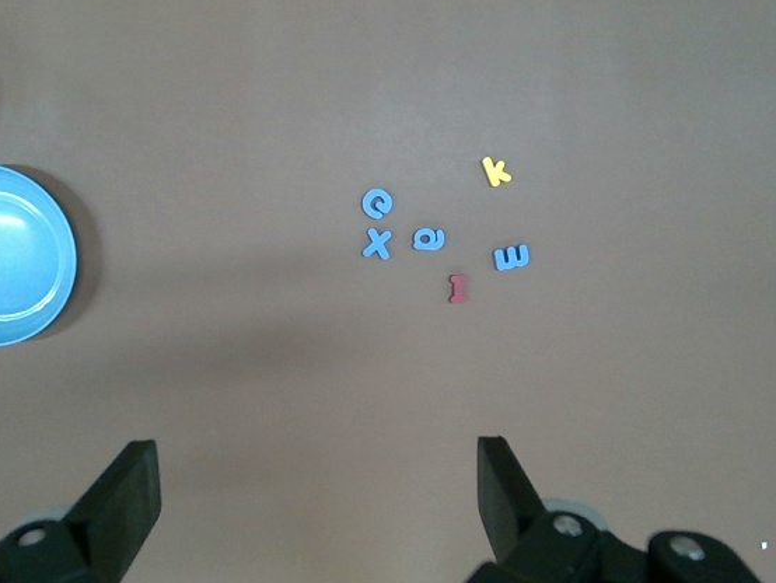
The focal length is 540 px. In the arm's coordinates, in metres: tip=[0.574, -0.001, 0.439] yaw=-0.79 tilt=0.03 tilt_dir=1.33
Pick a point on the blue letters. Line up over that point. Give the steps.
Blue letters: at (420, 234)
Where the gripper would land: (346, 265)
Error right in the picture: about 0.082 m
Error up in the picture: about 0.033 m
Picture right, in the arm's axes = (cos(yaw), sin(yaw)) = (cos(-0.79), sin(-0.79)) = (0.704, -0.710)
Picture up, in the arm's axes = (-sin(yaw), cos(yaw)) = (0.710, 0.704)
Move = error right * picture right + error up * picture up = 0.082 * (0.704, -0.710) + 0.033 * (0.710, 0.704) = (0.081, -0.035) m
New position = tip + move = (0.574, -0.001) + (0.081, -0.035) = (0.655, -0.036) m
Length of the move = sqrt(0.081^2 + (-0.035)^2) = 0.088 m
Already lined up (within 0.02 m)? 0.088 >= 0.02, so no
